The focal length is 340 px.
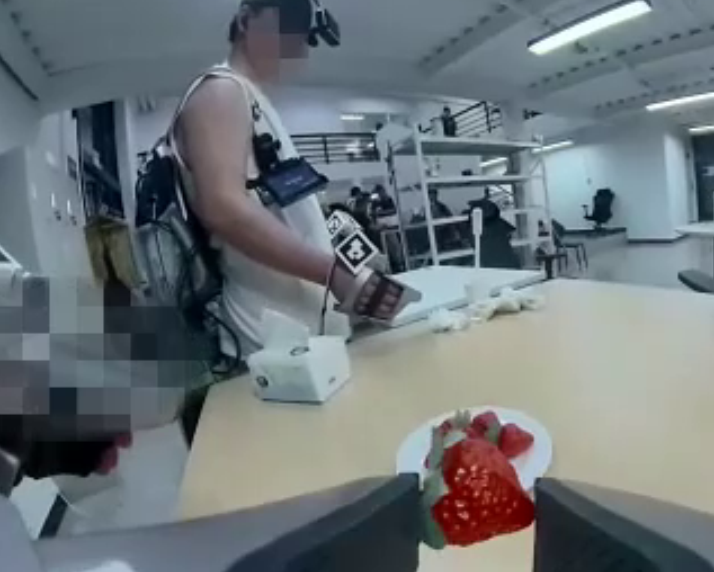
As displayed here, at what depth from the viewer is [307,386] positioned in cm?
50.9

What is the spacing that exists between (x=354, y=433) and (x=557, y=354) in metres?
0.32

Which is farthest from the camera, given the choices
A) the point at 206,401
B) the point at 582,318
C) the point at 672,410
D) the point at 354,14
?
the point at 354,14

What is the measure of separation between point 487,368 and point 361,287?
290 mm

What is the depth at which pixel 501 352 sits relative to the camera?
0.52 metres

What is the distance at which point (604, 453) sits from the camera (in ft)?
0.74

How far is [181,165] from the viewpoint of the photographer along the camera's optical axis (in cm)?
73.7

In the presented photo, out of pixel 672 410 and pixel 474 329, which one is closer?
pixel 672 410

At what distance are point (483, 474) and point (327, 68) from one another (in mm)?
4101

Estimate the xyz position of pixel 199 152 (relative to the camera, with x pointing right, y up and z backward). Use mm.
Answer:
(-322, 261, -685)

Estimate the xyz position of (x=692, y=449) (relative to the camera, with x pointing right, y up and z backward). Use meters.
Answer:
(0.281, -0.146, -0.179)

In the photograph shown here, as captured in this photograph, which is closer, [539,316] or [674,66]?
[539,316]

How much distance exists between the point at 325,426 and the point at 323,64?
389.9 cm

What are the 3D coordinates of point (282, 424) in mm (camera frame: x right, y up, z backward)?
(-111, -190, -478)

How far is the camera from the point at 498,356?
19.85 inches

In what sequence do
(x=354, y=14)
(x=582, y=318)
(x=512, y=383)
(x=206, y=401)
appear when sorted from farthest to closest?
(x=354, y=14)
(x=206, y=401)
(x=582, y=318)
(x=512, y=383)

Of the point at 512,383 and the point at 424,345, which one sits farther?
the point at 424,345

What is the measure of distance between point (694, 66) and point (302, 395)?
18.439ft

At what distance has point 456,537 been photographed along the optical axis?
8.7 centimetres

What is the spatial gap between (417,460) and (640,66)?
4.92 metres

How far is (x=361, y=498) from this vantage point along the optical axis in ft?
0.28

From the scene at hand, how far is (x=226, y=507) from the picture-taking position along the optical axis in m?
0.33

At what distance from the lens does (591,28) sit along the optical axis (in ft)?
6.46
